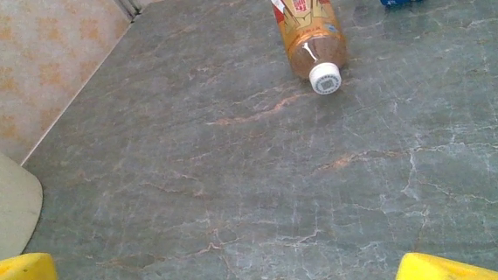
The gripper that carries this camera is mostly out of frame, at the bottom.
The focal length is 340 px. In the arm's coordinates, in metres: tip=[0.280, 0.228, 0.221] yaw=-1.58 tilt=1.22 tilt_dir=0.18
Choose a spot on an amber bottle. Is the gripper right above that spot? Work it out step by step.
Amber bottle: at (308, 30)
Going straight down, the gripper lands: below the picture
Error right in the picture: about 0.033 m
Error up in the picture: about 0.294 m
Picture right, in the arm's axes = (cos(yaw), sin(yaw)) = (cos(-1.58), sin(-1.58)) = (-0.009, -1.000)
Picture up, in the arm's axes = (-sin(yaw), cos(yaw)) = (1.000, -0.009)
Move = error right * picture right + error up * picture up = 0.033 * (-0.009, -1.000) + 0.294 * (1.000, -0.009) = (0.294, -0.036) m
New position = tip + move = (0.280, 0.228) + (0.294, -0.036) = (0.574, 0.192) m
Distance to move = sqrt(0.294^2 + (-0.036)^2) = 0.296 m
Lined up (within 0.02 m)? 0.296 >= 0.02, so no
